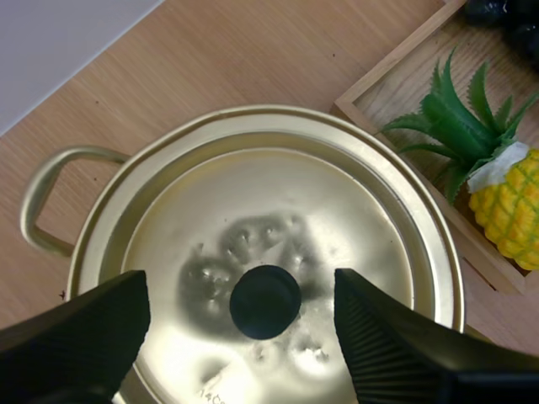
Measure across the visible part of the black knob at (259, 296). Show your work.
True size ≈ 2.5 cm
Opposite edges: (240, 277), (288, 325)
Size in pixels = √((288 − 240)² + (325 − 277)²) = 68 px
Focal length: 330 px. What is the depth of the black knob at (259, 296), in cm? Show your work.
Depth = focal length × true size ÷ size in pixels = 330 × 2.5 ÷ 68 = 12.1 cm
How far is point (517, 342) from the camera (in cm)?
20.8
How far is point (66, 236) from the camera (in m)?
0.222
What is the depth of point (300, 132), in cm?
15.1
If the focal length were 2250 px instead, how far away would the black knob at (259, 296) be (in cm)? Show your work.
Depth = focal length × true size ÷ size in pixels = 2250 × 2.5 ÷ 68 = 82.7 cm
